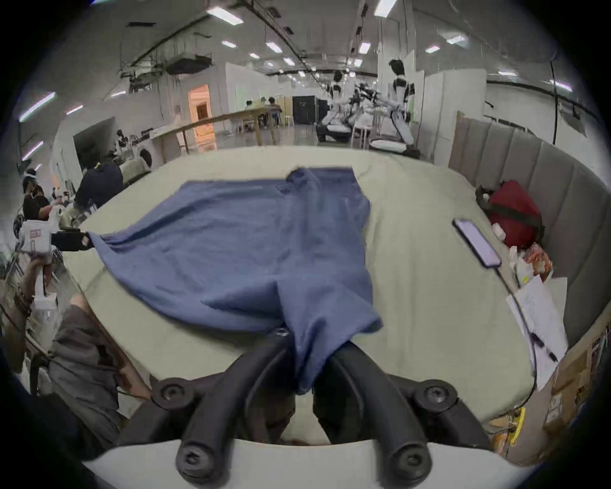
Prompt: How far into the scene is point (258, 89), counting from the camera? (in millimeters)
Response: 5626 millimeters

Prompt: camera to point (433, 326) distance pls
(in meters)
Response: 0.187 meters

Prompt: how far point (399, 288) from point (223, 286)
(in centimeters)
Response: 25.6 centimeters

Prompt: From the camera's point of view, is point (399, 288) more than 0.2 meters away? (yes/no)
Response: yes

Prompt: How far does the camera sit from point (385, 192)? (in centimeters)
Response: 47.4 centimeters

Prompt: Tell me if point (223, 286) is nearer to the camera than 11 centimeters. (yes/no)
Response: no

